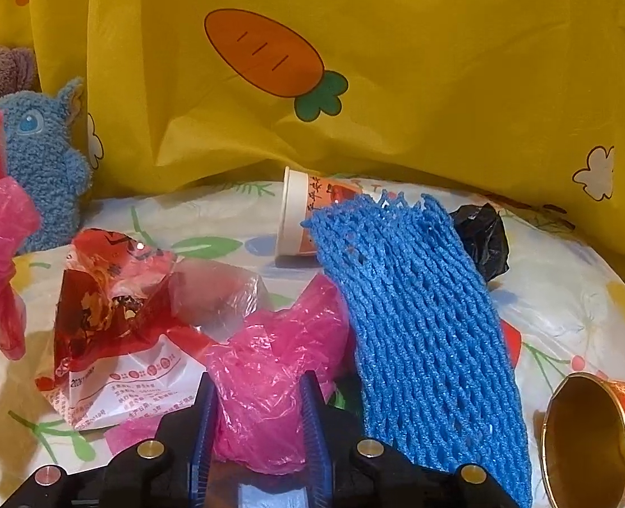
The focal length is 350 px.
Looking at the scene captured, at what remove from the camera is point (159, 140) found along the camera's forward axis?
29.5 centimetres

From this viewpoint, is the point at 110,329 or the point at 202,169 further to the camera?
the point at 202,169

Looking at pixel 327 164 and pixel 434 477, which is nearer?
pixel 434 477

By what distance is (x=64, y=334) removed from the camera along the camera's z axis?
118 mm

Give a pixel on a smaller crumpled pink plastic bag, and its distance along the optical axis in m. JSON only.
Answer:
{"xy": [260, 376], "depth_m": 0.111}

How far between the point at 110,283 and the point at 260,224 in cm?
16.2

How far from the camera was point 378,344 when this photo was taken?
12.7cm

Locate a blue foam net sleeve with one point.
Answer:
[422,326]

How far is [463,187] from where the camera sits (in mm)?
354

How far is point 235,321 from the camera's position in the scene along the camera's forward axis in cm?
18.2

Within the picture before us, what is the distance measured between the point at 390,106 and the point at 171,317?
11.03 inches

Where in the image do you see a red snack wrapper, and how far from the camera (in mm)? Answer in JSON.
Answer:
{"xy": [114, 314], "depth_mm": 159}

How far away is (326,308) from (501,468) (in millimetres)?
99

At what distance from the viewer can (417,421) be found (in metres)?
0.113

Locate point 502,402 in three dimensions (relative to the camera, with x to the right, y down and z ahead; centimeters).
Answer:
(8.0, 5.6, 11.6)

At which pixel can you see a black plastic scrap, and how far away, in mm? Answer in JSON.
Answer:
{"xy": [485, 242], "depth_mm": 184}

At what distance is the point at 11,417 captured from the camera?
0.127 m

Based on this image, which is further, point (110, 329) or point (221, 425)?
point (110, 329)

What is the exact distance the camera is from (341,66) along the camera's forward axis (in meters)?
0.324

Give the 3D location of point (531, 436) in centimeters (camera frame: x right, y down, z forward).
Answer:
(12.7, 9.3, 14.5)

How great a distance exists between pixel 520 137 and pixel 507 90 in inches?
1.86
